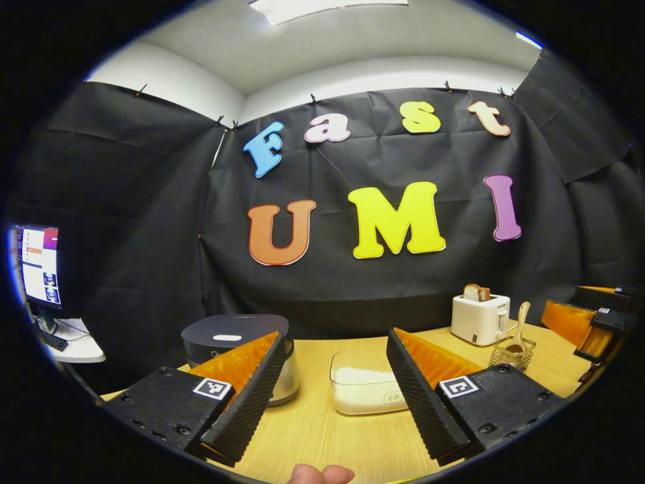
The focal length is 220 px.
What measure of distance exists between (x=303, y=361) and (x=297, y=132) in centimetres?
111.8

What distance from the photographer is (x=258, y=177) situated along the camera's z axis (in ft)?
3.198

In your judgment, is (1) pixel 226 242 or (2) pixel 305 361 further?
(1) pixel 226 242

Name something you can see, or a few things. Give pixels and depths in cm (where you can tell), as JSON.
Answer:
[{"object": "lit monitor", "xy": [40, 265]}, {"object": "wire chopstick holder", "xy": [512, 350]}, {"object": "wooden spoon", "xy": [521, 318]}, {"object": "white toaster", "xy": [480, 317], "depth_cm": 41.1}, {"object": "small white table", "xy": [76, 345]}, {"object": "rice cooker", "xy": [234, 339]}]

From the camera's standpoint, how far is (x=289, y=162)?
3.063ft

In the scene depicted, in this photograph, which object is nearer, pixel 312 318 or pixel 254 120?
pixel 312 318

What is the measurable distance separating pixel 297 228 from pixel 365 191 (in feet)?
1.011

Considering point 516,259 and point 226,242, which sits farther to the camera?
point 226,242

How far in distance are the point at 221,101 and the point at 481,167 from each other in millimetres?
2034

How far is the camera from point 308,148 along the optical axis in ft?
2.994

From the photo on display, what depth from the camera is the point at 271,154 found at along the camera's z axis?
3.185 feet

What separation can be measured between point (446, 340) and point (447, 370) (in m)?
0.611

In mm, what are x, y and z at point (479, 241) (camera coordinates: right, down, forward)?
(534, -3, 585)

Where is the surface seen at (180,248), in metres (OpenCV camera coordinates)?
(-0.663, 0.030, 0.830)

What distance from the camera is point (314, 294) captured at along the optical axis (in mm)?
757

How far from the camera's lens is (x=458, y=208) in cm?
62.7

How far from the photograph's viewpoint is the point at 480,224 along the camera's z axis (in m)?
0.587

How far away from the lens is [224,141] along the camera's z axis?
43.15 inches
